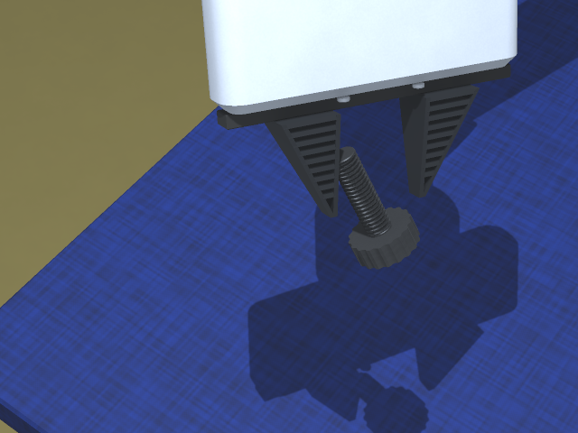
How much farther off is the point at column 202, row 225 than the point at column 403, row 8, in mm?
approx. 278mm
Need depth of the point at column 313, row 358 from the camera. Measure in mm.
approx. 674mm
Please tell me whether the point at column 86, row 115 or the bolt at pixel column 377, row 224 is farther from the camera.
the point at column 86, row 115
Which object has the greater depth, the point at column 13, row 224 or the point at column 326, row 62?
the point at column 13, row 224
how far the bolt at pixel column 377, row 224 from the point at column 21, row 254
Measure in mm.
approx. 1325mm
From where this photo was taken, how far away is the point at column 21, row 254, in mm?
approx. 1743mm
